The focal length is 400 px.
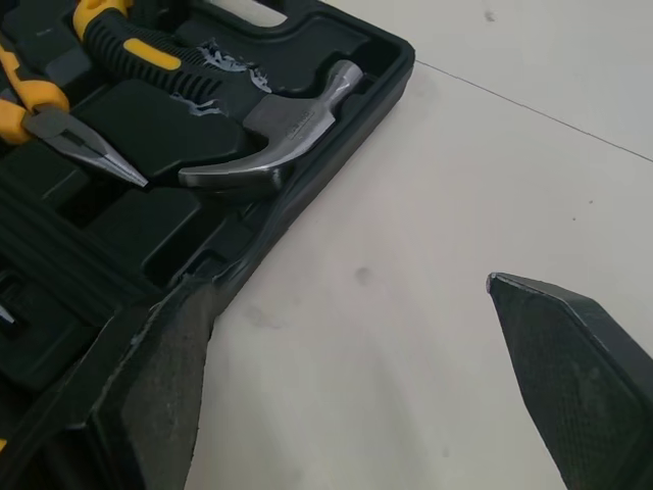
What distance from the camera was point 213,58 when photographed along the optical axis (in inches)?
8.05

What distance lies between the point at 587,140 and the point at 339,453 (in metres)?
0.203

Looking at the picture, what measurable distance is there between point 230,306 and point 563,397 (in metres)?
0.129

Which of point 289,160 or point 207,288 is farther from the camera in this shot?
point 289,160

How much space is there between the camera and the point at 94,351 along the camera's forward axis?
0.061m

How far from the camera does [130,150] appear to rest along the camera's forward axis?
176mm

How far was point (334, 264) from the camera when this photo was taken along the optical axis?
0.180 metres

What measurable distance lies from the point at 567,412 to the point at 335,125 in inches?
5.99

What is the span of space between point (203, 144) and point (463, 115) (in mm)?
140

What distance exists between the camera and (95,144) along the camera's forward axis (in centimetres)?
17.4

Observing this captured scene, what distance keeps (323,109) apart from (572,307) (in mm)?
151

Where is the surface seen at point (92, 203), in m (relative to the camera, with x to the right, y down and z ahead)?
(-0.101, -0.019, 0.174)

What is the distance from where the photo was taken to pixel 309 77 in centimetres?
20.7

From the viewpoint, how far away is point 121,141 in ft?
0.586

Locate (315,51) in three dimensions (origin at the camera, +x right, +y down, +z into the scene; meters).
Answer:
(-0.005, -0.105, 0.216)

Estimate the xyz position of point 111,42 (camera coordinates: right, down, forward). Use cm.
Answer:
(-10.8, -10.3, 20.2)

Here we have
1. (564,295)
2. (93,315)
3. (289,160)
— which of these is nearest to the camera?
(564,295)

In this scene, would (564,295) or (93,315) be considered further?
(93,315)

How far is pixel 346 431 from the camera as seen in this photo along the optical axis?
0.489ft

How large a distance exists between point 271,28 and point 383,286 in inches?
6.07

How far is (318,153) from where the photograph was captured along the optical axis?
0.180 m

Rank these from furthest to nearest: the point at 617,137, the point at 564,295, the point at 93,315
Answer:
the point at 617,137
the point at 93,315
the point at 564,295

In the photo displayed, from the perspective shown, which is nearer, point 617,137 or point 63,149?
point 63,149
